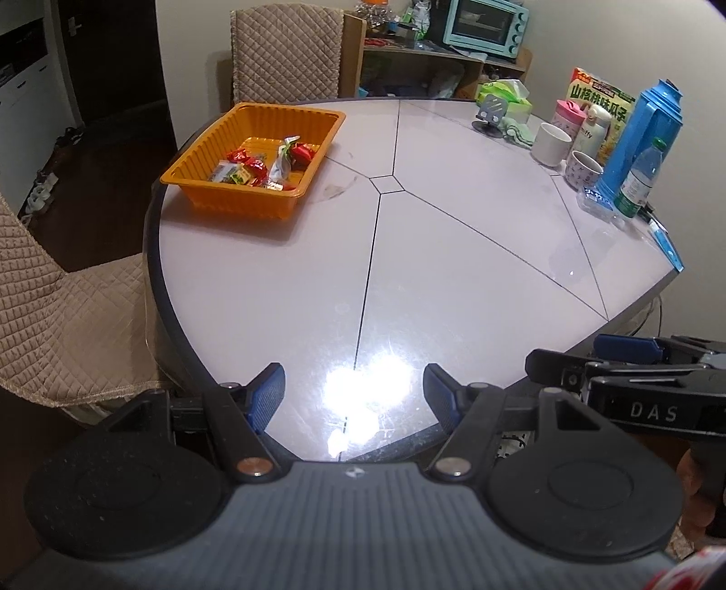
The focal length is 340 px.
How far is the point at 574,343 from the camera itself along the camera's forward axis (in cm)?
38.8

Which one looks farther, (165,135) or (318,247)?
(165,135)

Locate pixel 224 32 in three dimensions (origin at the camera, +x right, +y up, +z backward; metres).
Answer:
(-0.551, 1.084, -1.058)

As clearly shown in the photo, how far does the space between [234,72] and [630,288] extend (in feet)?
4.543

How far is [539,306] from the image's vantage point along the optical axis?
16.52 inches

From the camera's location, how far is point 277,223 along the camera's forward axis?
18.16 inches

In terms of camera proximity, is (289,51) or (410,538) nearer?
(410,538)

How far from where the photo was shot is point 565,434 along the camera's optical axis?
0.062 metres

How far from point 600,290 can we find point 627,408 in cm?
47.9

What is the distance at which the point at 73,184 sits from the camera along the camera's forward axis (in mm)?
1610

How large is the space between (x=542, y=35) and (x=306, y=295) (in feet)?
5.462

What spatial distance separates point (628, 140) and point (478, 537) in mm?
867

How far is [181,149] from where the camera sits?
570 mm

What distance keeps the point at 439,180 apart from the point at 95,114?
3.180 m

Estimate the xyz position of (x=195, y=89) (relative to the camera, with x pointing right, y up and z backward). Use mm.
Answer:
(-725, 905, -1231)

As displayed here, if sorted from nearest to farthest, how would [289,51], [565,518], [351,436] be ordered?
[565,518]
[351,436]
[289,51]

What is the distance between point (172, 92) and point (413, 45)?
107.6cm

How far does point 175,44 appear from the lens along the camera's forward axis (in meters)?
1.011

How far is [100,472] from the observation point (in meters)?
0.046

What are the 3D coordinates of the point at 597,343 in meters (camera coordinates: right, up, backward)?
(0.183, -0.042, -0.205)

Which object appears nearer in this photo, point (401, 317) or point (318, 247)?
point (401, 317)

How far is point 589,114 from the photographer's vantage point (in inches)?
23.14

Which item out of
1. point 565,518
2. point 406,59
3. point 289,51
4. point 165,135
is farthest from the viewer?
point 165,135
